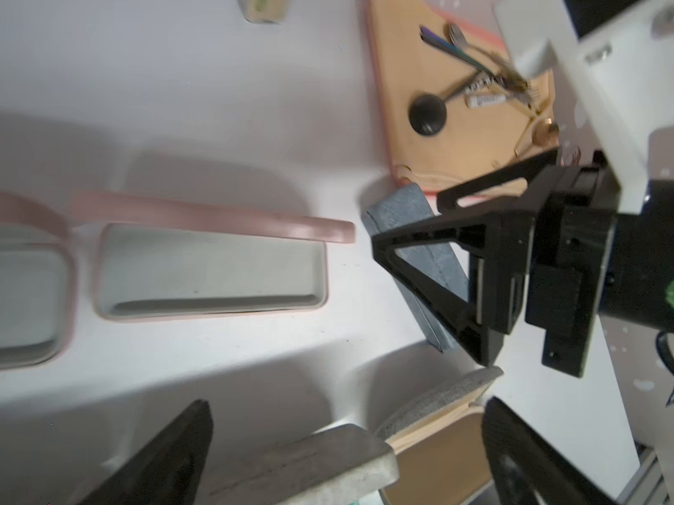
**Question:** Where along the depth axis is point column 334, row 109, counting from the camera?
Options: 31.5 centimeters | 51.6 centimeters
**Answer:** 31.5 centimeters

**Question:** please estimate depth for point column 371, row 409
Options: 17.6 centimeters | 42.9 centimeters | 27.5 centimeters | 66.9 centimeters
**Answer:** 27.5 centimeters

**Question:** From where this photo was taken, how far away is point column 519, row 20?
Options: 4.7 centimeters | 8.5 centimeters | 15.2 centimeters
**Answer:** 8.5 centimeters

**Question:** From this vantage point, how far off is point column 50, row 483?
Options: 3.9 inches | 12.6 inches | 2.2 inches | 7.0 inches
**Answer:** 7.0 inches

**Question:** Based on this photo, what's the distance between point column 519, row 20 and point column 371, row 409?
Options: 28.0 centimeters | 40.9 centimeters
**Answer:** 28.0 centimeters

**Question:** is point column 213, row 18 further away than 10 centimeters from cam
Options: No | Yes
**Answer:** Yes

